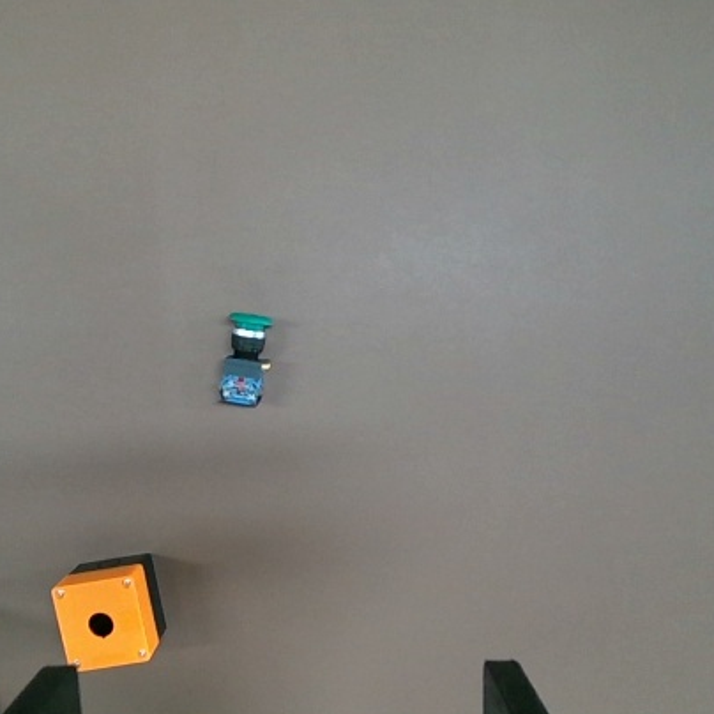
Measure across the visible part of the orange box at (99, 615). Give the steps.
True span ≈ 8.6 cm
Edges: (59, 624), (159, 604)
Span in pixels = √((159 − 59)² + (624 − 604)²) = 102 px
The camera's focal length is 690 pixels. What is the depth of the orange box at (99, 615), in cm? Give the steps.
Distance from the camera = focal length × true span ÷ span in pixels = 690 × 8.6 ÷ 102 = 58.2 cm
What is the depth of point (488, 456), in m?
0.627
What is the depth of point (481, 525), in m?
0.636
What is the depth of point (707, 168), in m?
0.591
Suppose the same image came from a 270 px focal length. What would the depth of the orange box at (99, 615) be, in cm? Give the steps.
Distance from the camera = focal length × true span ÷ span in pixels = 270 × 8.6 ÷ 102 = 22.8 cm
